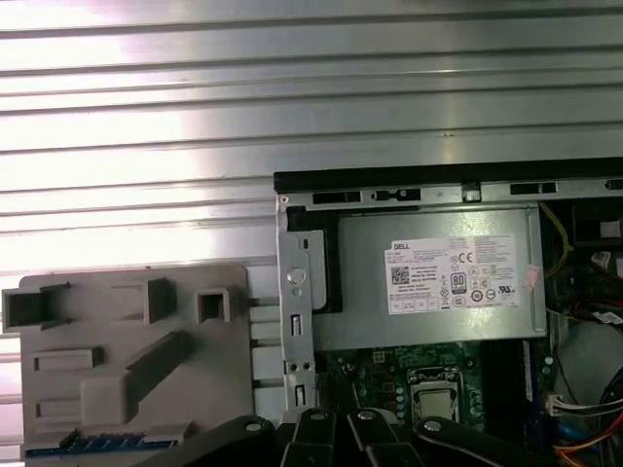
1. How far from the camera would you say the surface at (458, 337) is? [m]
Depth: 0.224 metres.
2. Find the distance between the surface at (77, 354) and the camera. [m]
The depth is 0.353 metres.
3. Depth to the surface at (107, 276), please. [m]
Its depth is about 0.366 metres.
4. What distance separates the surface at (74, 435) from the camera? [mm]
359 millimetres, roughly.
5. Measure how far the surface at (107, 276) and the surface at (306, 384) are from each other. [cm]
I'd say 25.2 centimetres.
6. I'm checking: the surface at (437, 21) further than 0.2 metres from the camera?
Yes.
